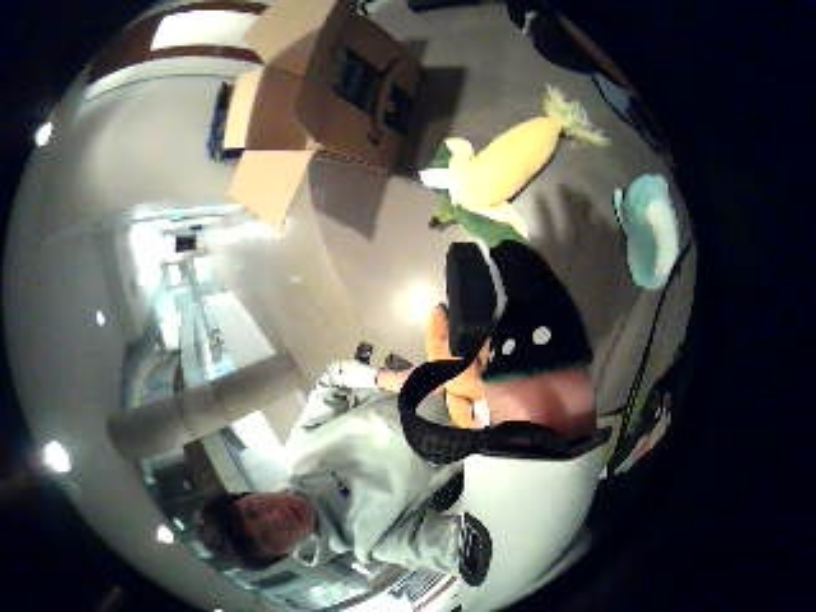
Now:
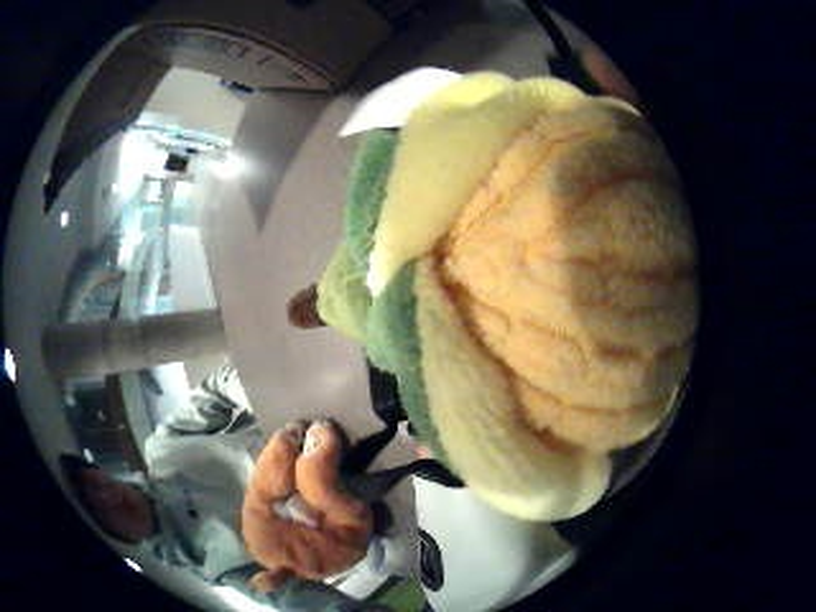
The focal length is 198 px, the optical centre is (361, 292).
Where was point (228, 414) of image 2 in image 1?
[346, 400]
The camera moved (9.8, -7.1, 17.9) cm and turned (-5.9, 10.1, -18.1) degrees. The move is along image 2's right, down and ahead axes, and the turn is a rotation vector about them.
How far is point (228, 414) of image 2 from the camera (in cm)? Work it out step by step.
Same point in image 1: (346, 400)
Lens distortion: too large to triangulate
Depth ≈ 38.7 cm
